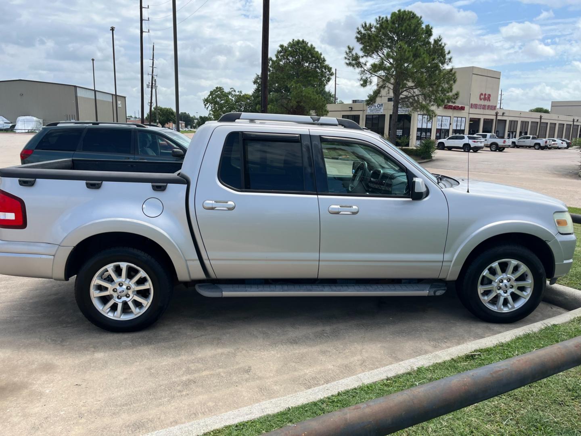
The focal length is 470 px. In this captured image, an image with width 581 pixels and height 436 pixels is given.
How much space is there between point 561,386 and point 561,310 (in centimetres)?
204

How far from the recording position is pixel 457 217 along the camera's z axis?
430cm

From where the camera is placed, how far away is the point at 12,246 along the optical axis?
13.2ft

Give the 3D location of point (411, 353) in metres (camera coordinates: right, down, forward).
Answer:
(1.02, 1.14, 3.95)

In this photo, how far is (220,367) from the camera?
3646mm

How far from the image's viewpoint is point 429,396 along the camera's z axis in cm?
135

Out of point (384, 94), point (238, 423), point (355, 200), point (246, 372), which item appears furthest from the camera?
point (384, 94)

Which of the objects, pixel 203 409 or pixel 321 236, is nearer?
pixel 203 409

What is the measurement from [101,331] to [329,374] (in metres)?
2.13

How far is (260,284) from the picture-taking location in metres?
4.35

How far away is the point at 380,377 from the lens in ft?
10.8

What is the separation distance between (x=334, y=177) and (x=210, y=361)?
6.52ft

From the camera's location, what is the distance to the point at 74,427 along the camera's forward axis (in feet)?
9.40

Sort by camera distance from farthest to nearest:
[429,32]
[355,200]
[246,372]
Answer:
1. [429,32]
2. [355,200]
3. [246,372]

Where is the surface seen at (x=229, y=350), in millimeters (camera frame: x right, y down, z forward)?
(-514, 1115, 3947)

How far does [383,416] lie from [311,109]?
3674 centimetres

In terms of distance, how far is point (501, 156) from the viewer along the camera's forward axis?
41.3m

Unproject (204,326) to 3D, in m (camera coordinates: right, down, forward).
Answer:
(-0.81, 1.02, 4.44)

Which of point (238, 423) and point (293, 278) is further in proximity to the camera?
point (293, 278)

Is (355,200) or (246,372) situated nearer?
(246,372)

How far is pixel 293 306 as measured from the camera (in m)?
4.99

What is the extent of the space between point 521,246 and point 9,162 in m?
23.0

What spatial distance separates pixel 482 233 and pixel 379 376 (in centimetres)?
179
